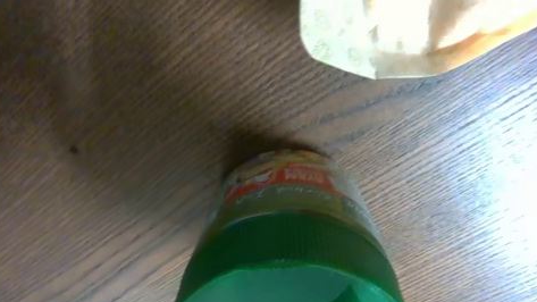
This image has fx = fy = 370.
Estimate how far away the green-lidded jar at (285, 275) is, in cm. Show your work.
True size ≈ 5.4 cm
Edges: (183, 275), (395, 275)
Size in pixels = 395 - 183 = 212 px
Distance = focal length * true size / size in pixels = 370 * 5.4 / 212 = 9.4 cm
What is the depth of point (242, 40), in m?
0.139
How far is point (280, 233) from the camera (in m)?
0.090
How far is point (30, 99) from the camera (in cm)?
15.2
